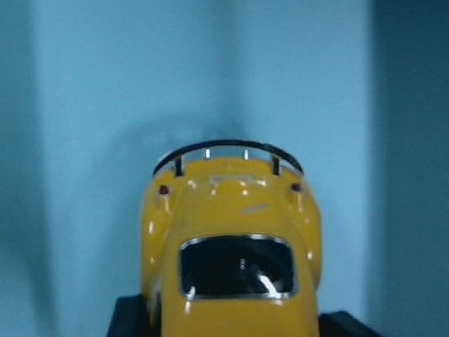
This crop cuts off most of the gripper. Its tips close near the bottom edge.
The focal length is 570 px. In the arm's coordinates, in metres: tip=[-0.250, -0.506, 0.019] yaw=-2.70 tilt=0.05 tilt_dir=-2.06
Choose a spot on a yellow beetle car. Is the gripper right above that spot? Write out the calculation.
Yellow beetle car: pixel (231, 220)
Where the gripper would land: (233, 327)
Gap right in the image ≈ -0.002 m
Gap up in the image ≈ 0.035 m
Image right, in the arm's axes = (cos(yaw), sin(yaw)) = (cos(-2.70), sin(-2.70)) = (-0.904, -0.427)
Image up, in the arm's axes = (-sin(yaw), cos(yaw)) = (0.427, -0.904)
Move = gap right × image right + gap up × image up = -0.002 × (-0.904, -0.427) + 0.035 × (0.427, -0.904) = (0.017, -0.031) m
Target = tip + move = (-0.250, -0.506) + (0.017, -0.031) = (-0.233, -0.537) m
Distance to move = √(0.017² + (-0.031)²) = 0.035 m
Lined up (within 0.02 m)? 0.035 ≥ 0.02, so no
